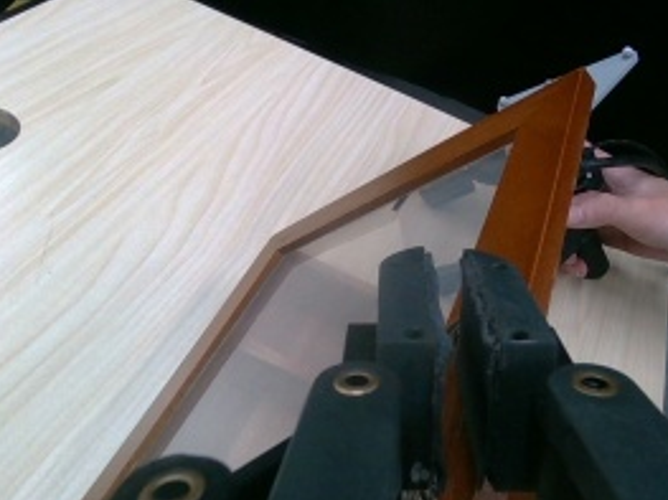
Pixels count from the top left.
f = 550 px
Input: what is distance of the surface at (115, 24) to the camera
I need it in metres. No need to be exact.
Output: I'd say 0.52 metres.
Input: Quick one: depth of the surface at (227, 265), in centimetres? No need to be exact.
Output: Estimated at 37 centimetres.
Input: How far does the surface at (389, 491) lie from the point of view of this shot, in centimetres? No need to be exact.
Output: About 5 centimetres.
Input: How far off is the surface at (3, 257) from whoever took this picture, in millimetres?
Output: Its depth is about 350 millimetres.
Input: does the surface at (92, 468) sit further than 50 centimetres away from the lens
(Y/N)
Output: N
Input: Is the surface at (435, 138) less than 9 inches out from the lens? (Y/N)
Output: N
